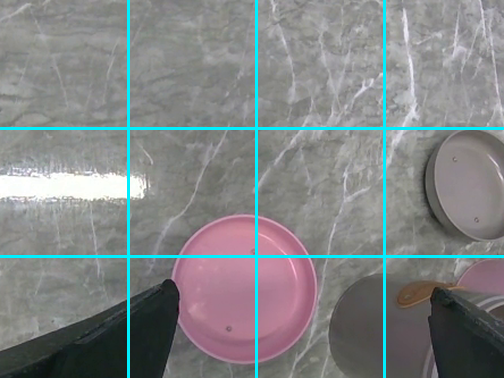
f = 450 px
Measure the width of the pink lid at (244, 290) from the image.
107 mm.
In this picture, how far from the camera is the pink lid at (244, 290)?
354 mm.
